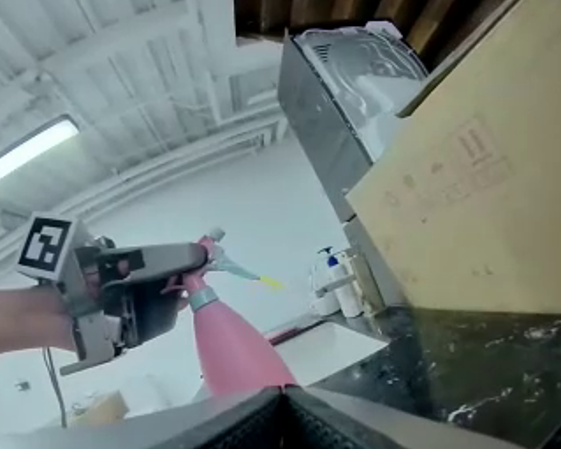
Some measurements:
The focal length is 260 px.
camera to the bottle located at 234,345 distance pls Roughly 229 mm.
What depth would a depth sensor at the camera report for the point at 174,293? Roughly 286 mm.
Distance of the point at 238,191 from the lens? Roughly 2933 mm.
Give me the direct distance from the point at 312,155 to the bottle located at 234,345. Roughly 1259 mm.
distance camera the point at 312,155 Roughly 1377 mm.
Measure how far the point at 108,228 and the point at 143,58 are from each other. Roughly 1819 mm.
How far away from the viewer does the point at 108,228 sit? Roughly 2691 mm.
